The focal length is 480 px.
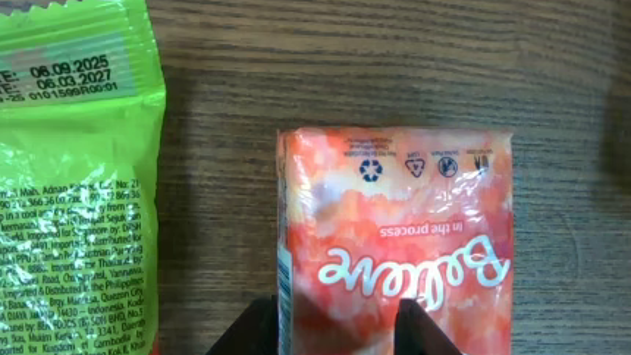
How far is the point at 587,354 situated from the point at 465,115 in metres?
0.09

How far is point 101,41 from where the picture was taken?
9.3 centimetres

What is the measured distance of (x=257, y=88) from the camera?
122mm

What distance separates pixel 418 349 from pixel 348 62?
78 mm

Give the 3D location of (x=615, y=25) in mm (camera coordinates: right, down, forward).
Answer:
(95, -48, 142)

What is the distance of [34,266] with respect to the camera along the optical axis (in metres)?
0.10

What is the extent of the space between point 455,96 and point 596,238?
0.07m

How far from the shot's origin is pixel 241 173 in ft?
0.40

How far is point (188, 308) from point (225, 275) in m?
0.01

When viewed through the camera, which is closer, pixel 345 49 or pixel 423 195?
pixel 423 195

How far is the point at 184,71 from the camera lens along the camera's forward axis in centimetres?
11.8

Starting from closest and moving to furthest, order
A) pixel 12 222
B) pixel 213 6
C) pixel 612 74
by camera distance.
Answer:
pixel 12 222 < pixel 213 6 < pixel 612 74

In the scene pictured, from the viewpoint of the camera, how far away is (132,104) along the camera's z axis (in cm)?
10.6

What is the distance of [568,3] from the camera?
0.14 metres

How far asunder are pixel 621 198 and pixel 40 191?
0.16m

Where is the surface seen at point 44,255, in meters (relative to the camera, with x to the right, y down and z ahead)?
(-0.055, 0.016, 0.099)

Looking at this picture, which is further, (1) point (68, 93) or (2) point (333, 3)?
(2) point (333, 3)

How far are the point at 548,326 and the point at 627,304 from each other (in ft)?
0.10

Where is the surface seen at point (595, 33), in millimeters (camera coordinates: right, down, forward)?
(87, -45, 141)

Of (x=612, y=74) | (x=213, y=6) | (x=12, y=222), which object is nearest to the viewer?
(x=12, y=222)

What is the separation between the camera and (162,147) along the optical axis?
11.8 cm

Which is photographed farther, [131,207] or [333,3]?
[333,3]

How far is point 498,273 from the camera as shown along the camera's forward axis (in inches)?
4.22
